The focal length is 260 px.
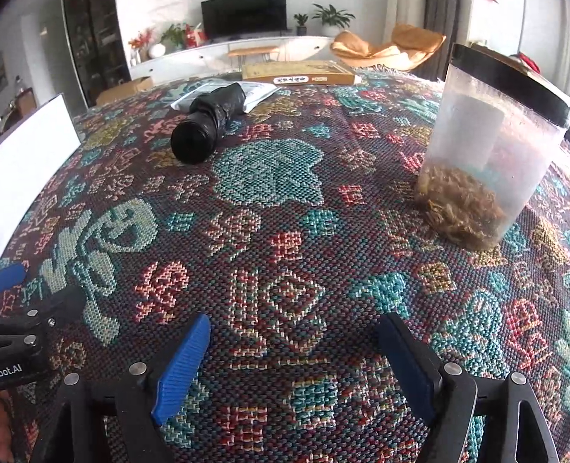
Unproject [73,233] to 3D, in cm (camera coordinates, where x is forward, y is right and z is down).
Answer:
(16.9, -18.6, -0.2)

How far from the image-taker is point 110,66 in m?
2.032

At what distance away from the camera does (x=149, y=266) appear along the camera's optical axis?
0.476 ft

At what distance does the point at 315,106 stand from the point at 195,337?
0.290 m

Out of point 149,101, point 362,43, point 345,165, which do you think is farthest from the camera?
point 362,43

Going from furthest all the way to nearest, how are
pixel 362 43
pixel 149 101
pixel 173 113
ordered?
pixel 362 43 > pixel 149 101 > pixel 173 113

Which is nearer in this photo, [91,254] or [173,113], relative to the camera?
[91,254]

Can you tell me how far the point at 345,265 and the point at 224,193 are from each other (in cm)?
10.2

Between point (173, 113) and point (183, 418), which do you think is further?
point (173, 113)

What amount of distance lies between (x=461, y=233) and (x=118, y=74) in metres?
3.455

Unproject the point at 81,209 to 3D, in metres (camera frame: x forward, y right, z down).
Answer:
(0.190, -0.197, -0.025)

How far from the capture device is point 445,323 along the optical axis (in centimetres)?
11.1

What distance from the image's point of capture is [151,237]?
160mm

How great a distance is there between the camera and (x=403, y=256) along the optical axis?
0.142 m

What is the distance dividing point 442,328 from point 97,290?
0.209 metres

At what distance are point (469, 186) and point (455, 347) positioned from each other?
0.308 ft

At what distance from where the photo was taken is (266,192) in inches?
7.23

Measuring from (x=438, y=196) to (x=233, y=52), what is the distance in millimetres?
2668

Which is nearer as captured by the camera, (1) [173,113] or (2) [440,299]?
(2) [440,299]

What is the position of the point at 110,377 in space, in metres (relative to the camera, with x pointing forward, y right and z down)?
(0.096, -0.095, 0.076)

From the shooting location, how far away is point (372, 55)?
1.365 meters

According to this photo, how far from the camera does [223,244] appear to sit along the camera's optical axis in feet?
0.505

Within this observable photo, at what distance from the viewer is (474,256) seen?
13.7cm
